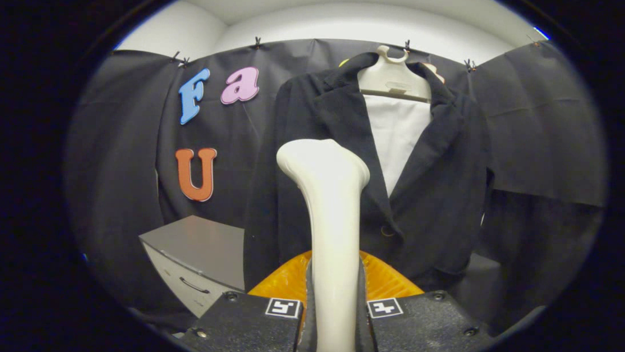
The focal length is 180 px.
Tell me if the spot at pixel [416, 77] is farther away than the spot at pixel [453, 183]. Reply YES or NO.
YES
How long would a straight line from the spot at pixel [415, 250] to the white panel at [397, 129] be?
8.3in
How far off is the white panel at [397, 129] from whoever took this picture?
9.6in
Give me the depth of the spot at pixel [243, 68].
29.1in
